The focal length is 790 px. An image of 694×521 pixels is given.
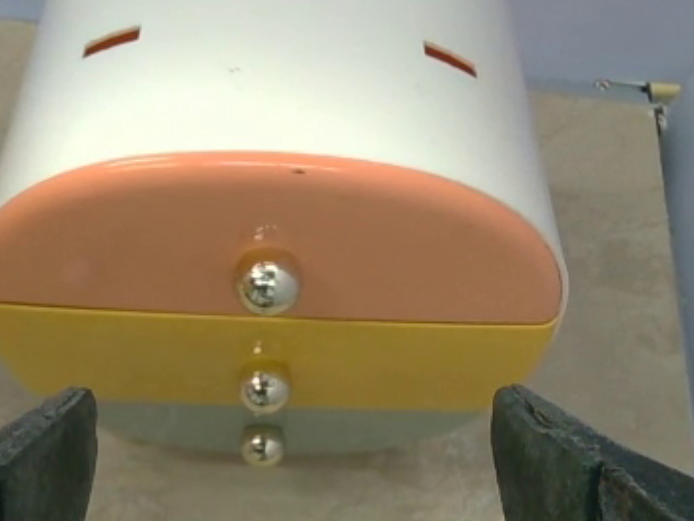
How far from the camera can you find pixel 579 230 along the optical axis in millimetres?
551

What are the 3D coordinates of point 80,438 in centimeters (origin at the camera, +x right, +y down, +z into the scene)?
(-4.8, 3.2, 13.7)

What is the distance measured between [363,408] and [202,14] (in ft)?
0.601

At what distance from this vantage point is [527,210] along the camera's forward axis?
0.259m

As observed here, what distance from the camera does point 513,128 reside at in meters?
0.282

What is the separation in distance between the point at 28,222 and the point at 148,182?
4.5 centimetres

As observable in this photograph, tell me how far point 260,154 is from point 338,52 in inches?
1.99

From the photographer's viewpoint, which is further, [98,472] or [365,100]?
[98,472]

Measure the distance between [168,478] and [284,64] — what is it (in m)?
0.265

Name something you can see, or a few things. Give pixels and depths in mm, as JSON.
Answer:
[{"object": "white-and-orange drawer box", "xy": [282, 72], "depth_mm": 246}]

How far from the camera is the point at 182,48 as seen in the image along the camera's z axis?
0.252 m

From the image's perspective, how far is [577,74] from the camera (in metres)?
0.647

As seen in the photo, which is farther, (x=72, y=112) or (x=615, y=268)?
(x=615, y=268)

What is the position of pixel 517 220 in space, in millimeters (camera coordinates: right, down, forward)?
(54, -12, 254)

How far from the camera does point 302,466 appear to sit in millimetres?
437

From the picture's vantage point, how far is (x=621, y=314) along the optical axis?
0.519 metres

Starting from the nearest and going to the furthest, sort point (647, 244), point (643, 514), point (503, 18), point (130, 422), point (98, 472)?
point (643, 514)
point (503, 18)
point (130, 422)
point (98, 472)
point (647, 244)

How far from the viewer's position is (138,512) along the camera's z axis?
412 mm
